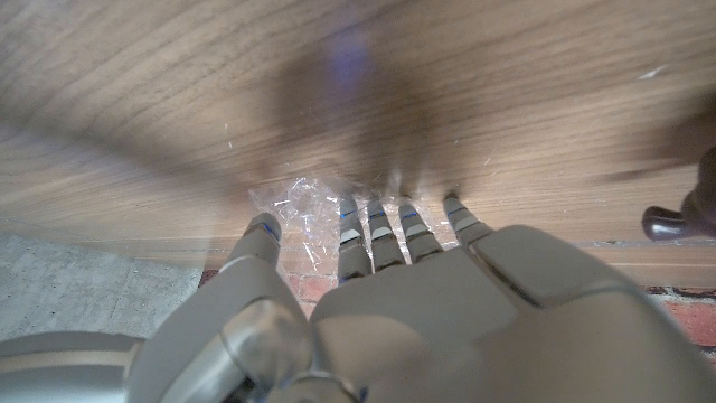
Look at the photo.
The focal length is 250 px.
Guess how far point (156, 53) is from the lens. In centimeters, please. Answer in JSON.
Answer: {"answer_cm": 10.0}
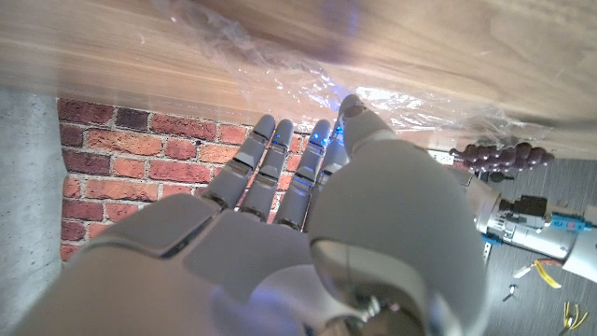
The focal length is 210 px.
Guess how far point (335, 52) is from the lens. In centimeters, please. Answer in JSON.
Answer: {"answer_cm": 13.4}
